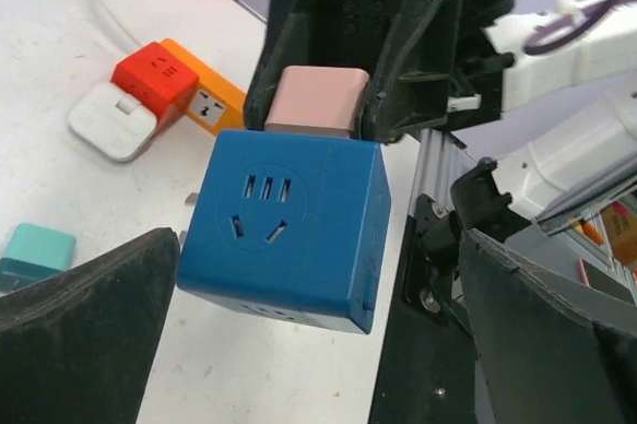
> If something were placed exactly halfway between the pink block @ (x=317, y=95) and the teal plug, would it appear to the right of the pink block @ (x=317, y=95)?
no
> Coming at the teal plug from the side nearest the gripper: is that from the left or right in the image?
right
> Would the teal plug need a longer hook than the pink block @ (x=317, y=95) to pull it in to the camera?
yes
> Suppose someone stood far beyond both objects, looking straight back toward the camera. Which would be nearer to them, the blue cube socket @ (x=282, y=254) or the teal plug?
the teal plug
